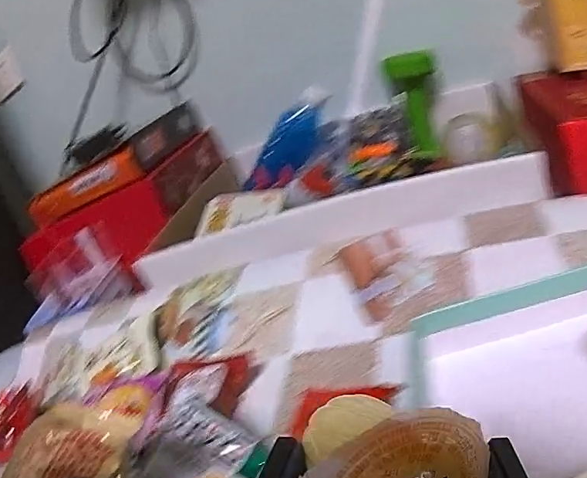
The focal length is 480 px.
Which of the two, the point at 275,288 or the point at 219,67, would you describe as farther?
the point at 219,67

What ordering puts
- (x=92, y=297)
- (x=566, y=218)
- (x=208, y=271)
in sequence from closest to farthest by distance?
(x=566, y=218) < (x=208, y=271) < (x=92, y=297)

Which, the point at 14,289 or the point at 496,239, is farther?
the point at 14,289

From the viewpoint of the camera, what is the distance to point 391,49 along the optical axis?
62.4 centimetres

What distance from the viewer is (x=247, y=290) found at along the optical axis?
0.376m

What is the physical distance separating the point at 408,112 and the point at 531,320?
437 millimetres

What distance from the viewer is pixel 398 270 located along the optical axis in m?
0.326

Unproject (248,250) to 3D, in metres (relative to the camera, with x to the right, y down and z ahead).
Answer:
(-0.042, 0.010, 0.445)

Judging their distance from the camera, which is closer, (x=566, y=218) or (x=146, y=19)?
(x=566, y=218)

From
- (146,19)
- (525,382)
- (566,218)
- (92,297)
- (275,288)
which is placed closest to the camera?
(525,382)

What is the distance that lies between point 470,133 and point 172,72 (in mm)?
488

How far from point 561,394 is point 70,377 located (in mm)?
411

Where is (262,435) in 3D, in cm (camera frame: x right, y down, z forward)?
(-2.0, 11.1, 25.6)

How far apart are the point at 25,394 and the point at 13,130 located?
0.697m

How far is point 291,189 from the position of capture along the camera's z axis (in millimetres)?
601

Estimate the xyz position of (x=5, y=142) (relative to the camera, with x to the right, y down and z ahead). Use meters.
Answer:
(-0.603, -0.223, 0.846)

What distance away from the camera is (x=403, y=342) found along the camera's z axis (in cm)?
27.4

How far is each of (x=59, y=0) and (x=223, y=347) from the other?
716mm

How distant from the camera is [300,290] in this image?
0.350 m

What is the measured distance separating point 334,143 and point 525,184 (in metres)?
0.344

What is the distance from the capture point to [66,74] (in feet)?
2.459

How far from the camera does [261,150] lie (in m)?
0.679

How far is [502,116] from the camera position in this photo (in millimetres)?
534
